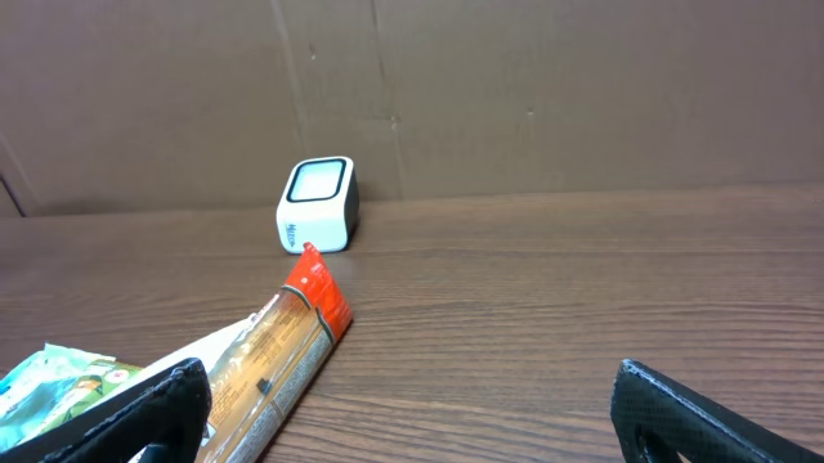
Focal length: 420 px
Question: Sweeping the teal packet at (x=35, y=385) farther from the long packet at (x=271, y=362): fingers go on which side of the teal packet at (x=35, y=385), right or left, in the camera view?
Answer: right

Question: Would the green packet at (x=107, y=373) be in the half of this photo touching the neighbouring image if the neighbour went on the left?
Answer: yes

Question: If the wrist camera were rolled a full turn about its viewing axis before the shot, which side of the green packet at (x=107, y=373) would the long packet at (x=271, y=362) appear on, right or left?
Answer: right

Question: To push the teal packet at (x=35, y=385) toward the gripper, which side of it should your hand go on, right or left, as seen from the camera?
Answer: left

